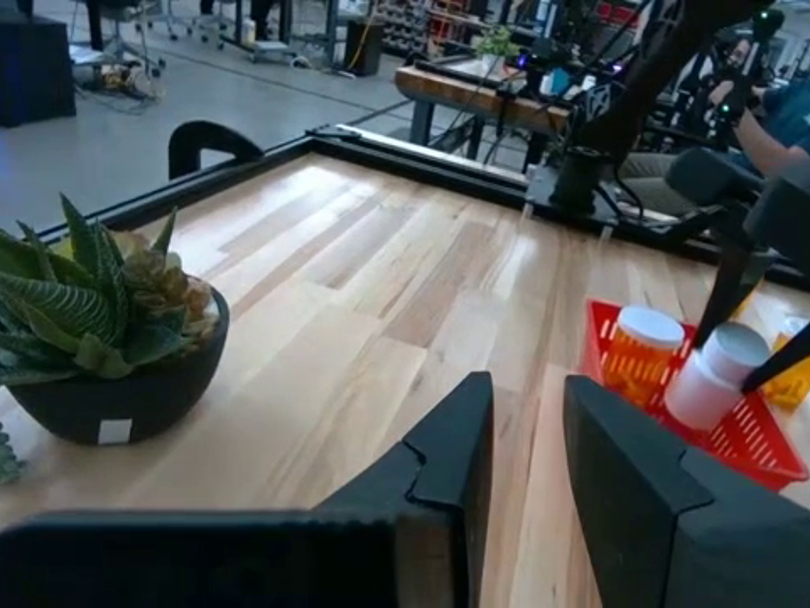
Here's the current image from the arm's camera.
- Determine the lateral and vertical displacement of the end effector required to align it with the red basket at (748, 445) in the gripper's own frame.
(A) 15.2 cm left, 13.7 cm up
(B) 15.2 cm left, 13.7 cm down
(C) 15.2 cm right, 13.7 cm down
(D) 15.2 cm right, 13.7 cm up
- (C)
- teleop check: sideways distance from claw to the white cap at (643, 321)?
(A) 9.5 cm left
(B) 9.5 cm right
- (B)
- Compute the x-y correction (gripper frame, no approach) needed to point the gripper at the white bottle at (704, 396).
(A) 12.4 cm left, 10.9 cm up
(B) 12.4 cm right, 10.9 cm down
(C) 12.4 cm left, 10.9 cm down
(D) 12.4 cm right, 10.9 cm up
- (B)
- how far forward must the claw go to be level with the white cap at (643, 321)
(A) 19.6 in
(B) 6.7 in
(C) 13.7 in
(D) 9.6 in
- (D)
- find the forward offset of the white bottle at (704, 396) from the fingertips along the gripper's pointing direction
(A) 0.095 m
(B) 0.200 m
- (B)
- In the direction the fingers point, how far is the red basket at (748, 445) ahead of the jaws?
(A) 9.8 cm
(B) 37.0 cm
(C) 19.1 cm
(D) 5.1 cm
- (C)
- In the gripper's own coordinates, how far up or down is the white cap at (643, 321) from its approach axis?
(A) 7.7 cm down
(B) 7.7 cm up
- (A)
